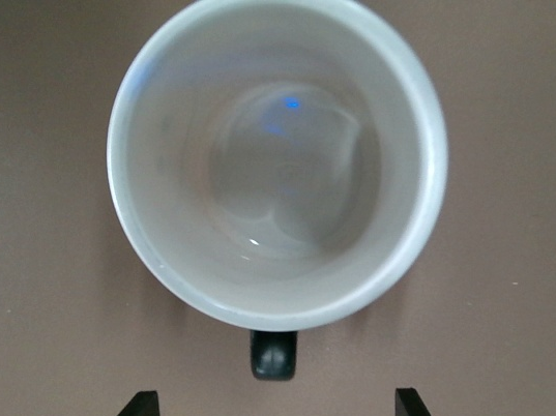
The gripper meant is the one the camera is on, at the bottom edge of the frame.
How much more must the gripper move forward for its fingers to be level with the mug at (279, 155)?
A. 4.5 centimeters
B. 2.1 centimeters
Answer: A
In camera terms, does the TCP go up or down to point at the mug at (279, 155)?
A. up
B. down
Answer: A
